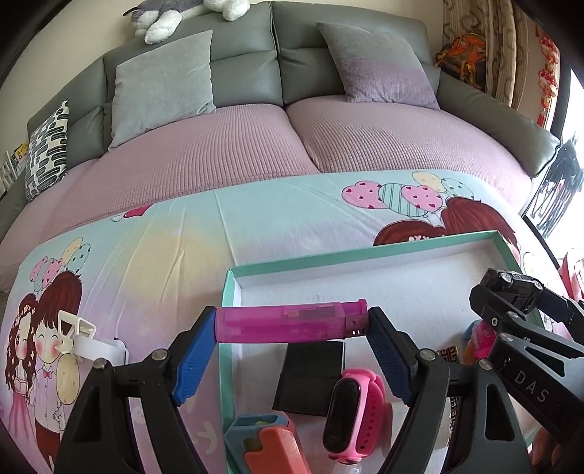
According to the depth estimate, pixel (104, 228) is 267 mm from the camera.
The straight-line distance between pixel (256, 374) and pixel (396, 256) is 151 mm.
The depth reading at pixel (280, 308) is 112 mm.
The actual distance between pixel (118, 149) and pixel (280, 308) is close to 751 mm.
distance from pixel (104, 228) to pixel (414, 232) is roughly 437 mm
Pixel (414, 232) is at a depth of 216 mm.
